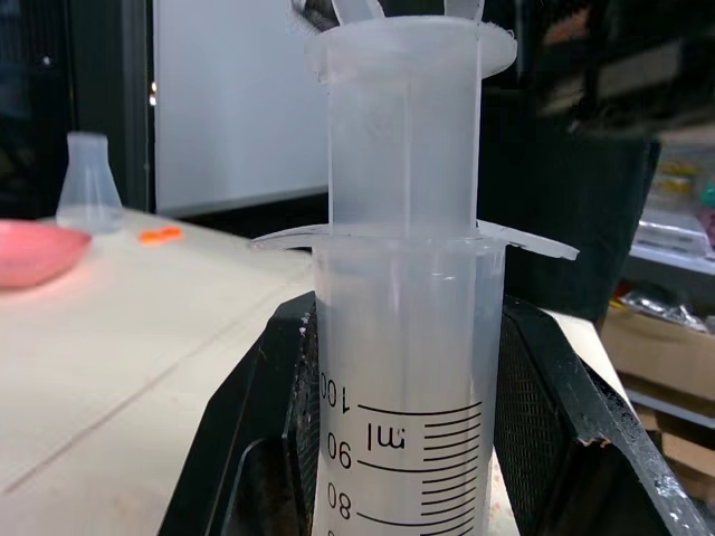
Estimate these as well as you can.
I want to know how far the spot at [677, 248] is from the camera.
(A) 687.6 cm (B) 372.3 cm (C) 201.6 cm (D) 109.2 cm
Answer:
D
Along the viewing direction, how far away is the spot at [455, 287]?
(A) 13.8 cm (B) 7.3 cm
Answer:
B
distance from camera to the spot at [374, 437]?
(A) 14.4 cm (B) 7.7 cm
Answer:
B
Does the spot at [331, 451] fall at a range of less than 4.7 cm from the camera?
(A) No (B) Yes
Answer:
A
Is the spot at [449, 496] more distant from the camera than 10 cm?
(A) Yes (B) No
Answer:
B
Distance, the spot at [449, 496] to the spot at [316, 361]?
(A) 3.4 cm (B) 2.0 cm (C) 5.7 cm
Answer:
A
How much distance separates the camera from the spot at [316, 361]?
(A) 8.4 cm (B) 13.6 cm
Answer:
A
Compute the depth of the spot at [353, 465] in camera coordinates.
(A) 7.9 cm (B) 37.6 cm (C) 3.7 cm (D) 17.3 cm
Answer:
A
